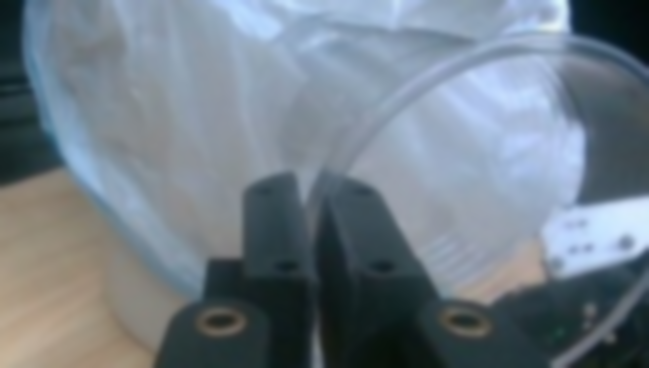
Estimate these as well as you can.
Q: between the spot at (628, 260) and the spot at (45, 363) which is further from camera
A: It would be the spot at (45, 363).
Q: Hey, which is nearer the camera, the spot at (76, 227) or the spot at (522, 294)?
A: That would be the spot at (522, 294).
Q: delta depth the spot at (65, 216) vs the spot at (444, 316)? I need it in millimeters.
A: I'd say 359 millimeters.
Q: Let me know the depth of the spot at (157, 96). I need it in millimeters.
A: Somewhere near 233 millimeters.
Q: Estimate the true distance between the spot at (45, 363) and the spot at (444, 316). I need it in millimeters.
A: 329 millimeters or so.
